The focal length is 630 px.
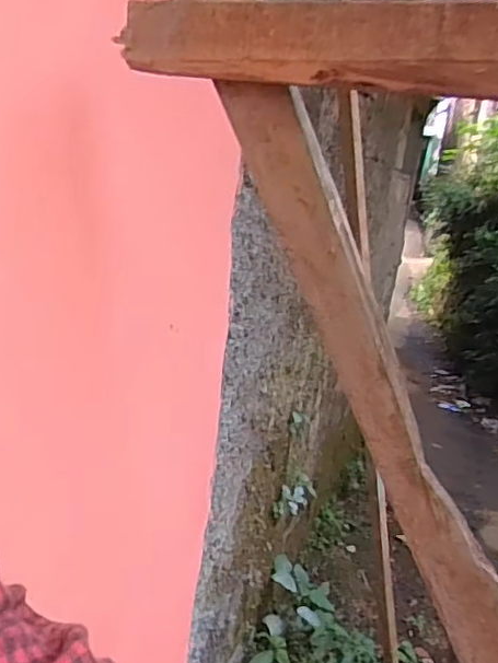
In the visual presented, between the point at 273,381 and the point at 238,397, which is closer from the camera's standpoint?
the point at 238,397

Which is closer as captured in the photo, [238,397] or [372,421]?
[372,421]

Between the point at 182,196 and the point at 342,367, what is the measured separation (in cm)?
32.9

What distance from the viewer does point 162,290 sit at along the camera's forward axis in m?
0.74

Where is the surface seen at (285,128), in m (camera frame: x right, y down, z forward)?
(0.024, -0.135, 0.450)

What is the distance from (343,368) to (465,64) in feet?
0.63

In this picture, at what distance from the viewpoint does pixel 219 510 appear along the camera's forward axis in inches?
45.44

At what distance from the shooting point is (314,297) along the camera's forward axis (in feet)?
1.47

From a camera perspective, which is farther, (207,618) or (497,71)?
(207,618)

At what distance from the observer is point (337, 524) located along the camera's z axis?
2.66 m

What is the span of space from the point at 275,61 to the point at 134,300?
378mm

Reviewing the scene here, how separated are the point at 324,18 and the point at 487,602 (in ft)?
1.25

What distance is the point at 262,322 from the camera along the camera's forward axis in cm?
120.2

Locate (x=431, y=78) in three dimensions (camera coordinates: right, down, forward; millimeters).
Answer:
(99, -136, 372)

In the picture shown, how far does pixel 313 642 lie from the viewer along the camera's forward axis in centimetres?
185.6

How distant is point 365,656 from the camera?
178.4 cm

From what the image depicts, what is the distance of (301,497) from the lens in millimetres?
1836

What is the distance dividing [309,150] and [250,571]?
4.162 feet

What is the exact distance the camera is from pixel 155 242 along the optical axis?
27.95 inches

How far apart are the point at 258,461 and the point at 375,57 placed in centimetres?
109.0

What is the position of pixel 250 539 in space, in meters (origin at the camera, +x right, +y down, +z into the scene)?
(0.004, 0.499, 1.455)

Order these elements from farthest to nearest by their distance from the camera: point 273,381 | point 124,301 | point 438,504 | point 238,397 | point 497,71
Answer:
1. point 273,381
2. point 238,397
3. point 124,301
4. point 438,504
5. point 497,71

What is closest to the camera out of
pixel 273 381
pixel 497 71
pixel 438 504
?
pixel 497 71
